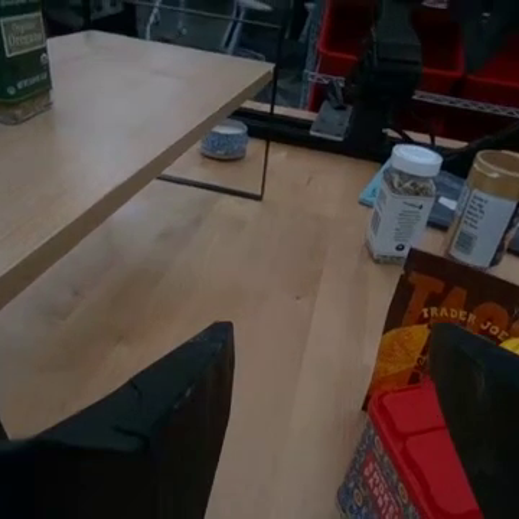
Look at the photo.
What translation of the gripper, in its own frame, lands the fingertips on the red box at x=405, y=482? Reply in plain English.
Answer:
Shift 0.035 meters to the right, 0.090 meters down and 0.049 meters forward.
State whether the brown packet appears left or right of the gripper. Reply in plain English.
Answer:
Right for the brown packet.
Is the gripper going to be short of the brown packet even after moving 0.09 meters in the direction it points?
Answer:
yes
